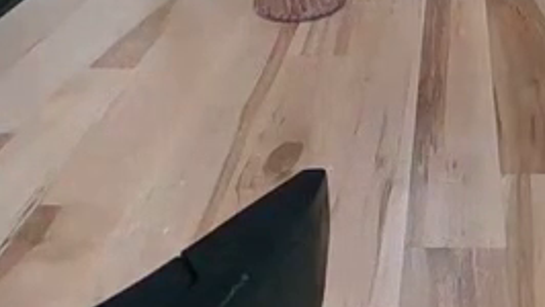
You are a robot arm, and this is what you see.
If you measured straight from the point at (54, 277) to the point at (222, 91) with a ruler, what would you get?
149 mm
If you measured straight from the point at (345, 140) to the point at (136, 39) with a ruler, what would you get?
194 mm
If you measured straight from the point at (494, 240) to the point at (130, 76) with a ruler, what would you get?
259 mm
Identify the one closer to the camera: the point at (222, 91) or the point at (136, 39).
the point at (222, 91)
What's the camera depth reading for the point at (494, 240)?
286 mm
